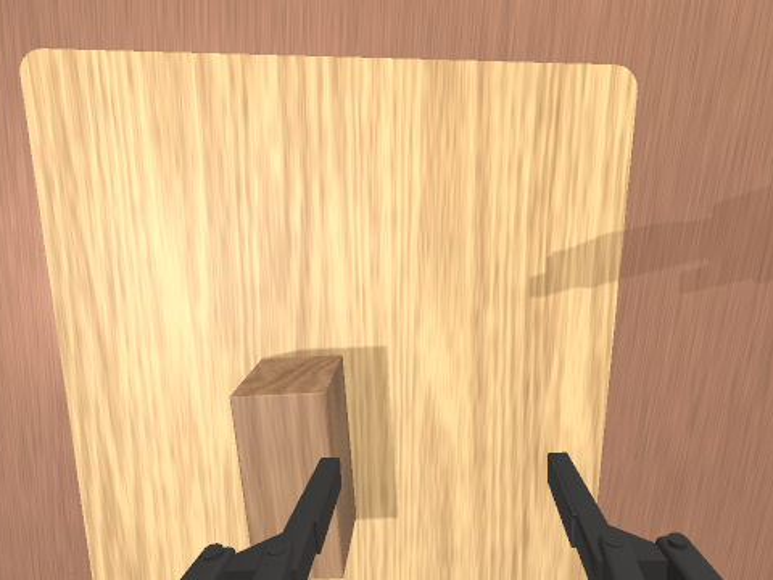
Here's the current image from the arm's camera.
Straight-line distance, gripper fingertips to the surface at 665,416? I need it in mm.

233 millimeters

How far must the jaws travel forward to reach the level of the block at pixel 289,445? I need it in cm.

10.8 centimeters

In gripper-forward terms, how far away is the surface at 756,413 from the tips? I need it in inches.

6.8 inches

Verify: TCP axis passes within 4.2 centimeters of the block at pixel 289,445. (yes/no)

no

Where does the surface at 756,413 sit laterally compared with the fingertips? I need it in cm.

right: 20.6 centimeters

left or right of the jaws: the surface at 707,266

right

